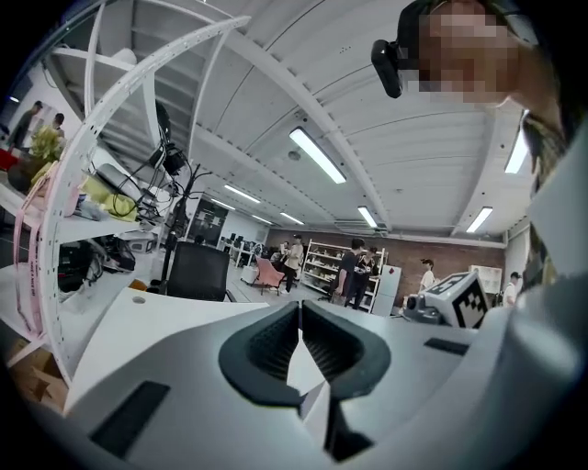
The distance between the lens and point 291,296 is 12 feet.
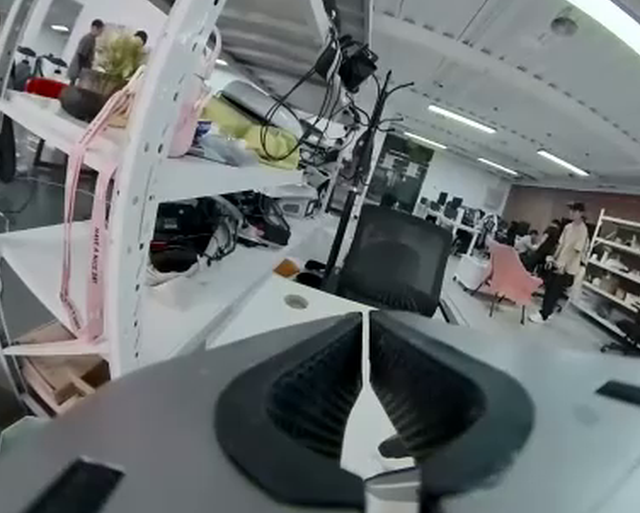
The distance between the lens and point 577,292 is 12 feet.
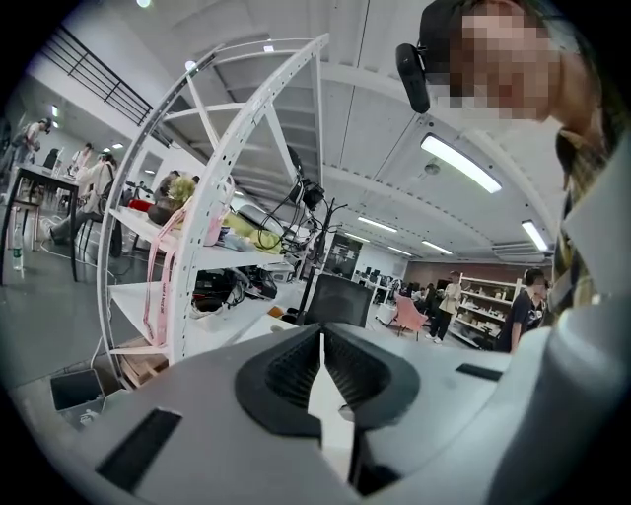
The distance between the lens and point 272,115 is 1 foot.
